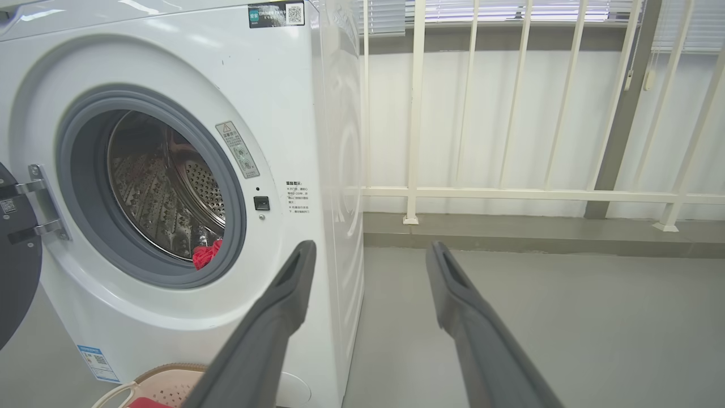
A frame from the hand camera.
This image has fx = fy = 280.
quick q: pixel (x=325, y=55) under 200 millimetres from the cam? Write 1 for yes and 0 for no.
0
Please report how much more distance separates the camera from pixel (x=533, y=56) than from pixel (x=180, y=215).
276 millimetres
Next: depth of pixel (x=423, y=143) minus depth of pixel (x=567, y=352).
506 millimetres
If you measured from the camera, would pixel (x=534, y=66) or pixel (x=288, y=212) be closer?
Pixel (x=288, y=212)
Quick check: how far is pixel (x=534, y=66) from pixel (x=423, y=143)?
490 millimetres
